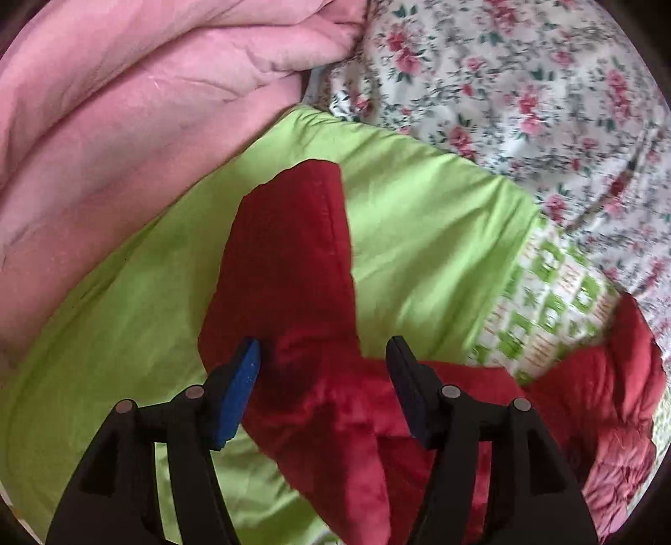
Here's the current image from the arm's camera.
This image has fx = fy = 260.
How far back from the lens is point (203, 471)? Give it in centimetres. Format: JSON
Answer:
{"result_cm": 4.4}
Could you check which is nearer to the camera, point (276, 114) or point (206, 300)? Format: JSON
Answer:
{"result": "point (206, 300)"}
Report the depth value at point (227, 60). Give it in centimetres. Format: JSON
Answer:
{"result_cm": 15.8}
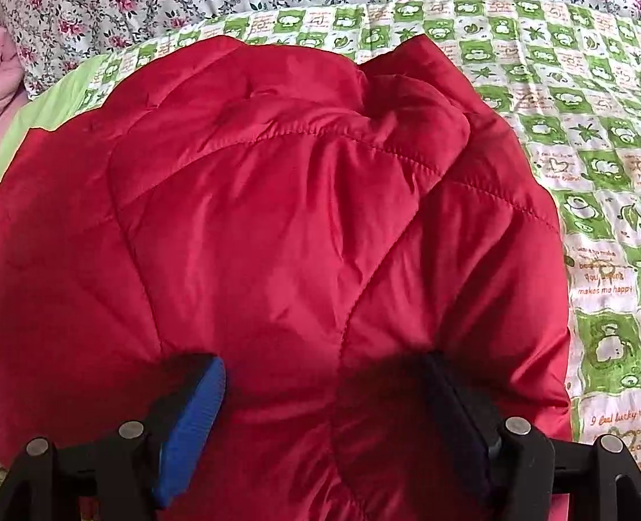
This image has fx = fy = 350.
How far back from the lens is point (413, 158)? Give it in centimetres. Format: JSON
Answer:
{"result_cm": 13.4}
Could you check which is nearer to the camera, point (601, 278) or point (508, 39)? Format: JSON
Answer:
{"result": "point (601, 278)"}
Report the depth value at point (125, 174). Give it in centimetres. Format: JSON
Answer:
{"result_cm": 14.4}
